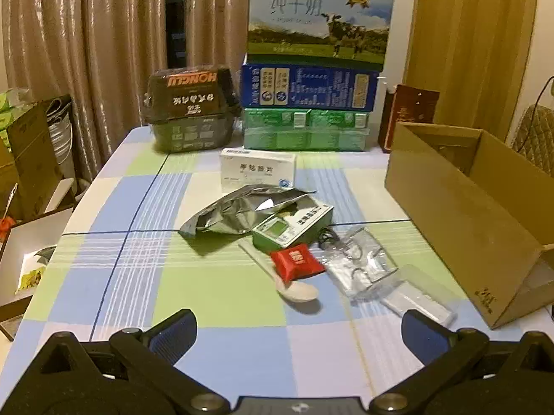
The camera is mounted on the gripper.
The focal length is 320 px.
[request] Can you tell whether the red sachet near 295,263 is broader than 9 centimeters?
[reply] no
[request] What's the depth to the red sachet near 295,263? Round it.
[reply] The distance between the lens and the red sachet near 295,263 is 36 centimeters.
